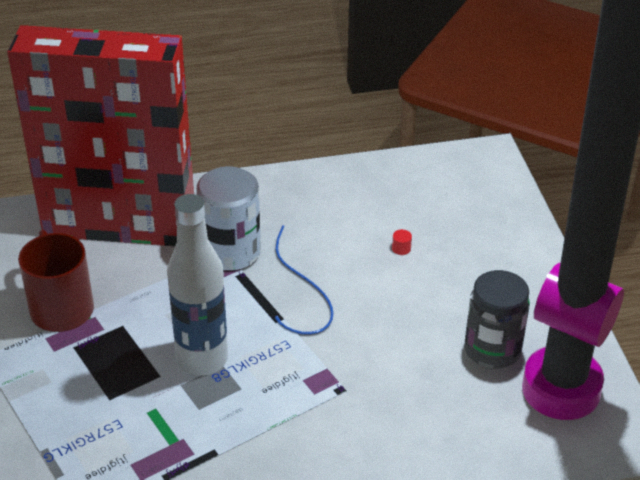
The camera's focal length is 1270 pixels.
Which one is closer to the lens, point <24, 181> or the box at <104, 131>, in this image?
box at <104, 131>
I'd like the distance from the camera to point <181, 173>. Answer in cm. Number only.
150
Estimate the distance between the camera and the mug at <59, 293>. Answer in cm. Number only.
144
